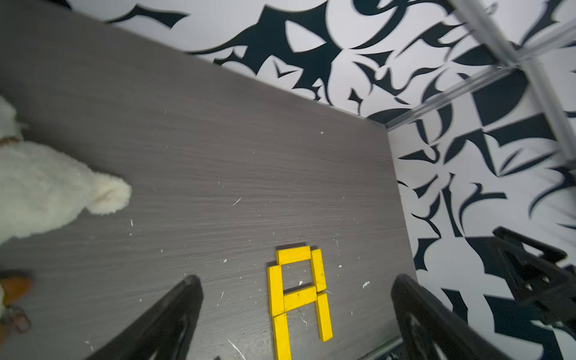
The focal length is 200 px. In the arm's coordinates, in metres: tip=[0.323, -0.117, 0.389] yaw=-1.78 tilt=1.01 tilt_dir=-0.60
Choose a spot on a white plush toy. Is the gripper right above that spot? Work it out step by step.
White plush toy: at (67, 179)
Going straight down, the gripper lands at: (191, 276)
Error right in the picture ≈ -0.188 m
Error up in the picture ≈ 0.115 m
Picture right, in the arm's axes = (cos(yaw), sin(yaw)) = (cos(-1.78), sin(-1.78)) = (-0.208, -0.978)
Picture up, in the arm's axes = (-sin(yaw), cos(yaw)) = (0.978, -0.208)
Move = error right · picture right + error up · picture up = -0.188 · (-0.208, -0.978) + 0.115 · (0.978, -0.208) = (0.152, 0.160) m
Target = tip + move = (0.323, -0.117) + (0.152, 0.160) = (0.475, 0.043) m
Distance to move = √(0.152² + 0.160²) = 0.221 m
Lined up (within 0.02 m)? 0.221 ≥ 0.02, so no
